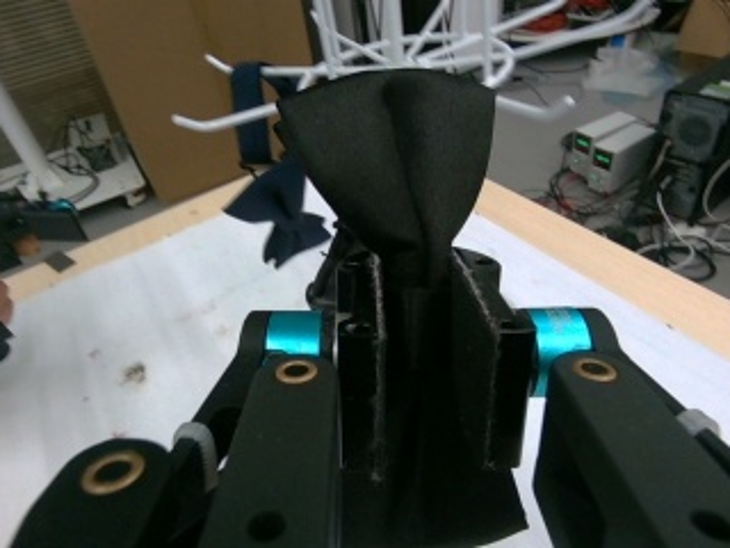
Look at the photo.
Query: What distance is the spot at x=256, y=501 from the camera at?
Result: approx. 4.4cm
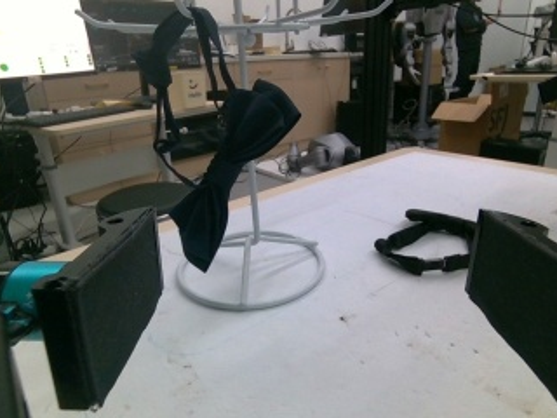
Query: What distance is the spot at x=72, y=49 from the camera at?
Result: approx. 153.5cm
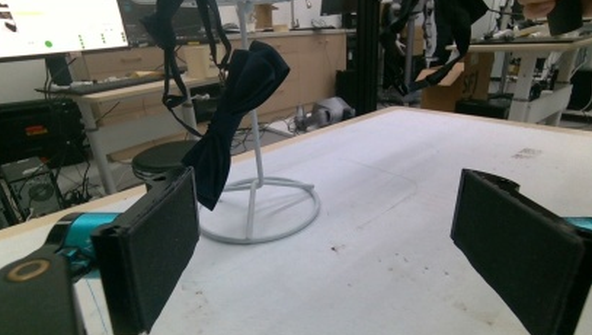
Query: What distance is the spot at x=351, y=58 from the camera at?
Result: approx. 349.4cm
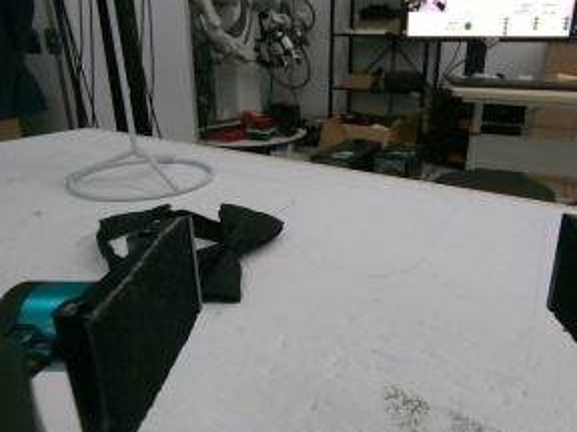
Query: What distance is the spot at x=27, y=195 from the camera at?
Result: approx. 41.7cm
